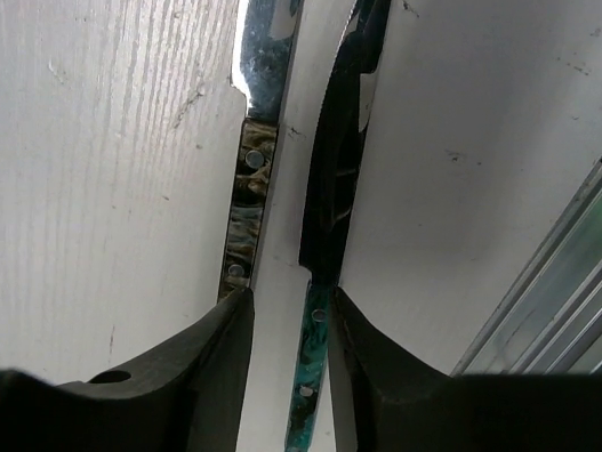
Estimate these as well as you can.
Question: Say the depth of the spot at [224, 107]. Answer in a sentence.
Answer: That's 15.1 centimeters.

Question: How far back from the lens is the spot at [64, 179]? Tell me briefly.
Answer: Around 16.4 centimeters.

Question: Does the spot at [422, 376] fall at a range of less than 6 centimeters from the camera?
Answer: no

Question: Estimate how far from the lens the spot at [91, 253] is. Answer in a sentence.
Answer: It's 17.9 centimeters away.

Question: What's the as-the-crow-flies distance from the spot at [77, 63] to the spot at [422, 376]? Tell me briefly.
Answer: Around 13.9 centimeters.

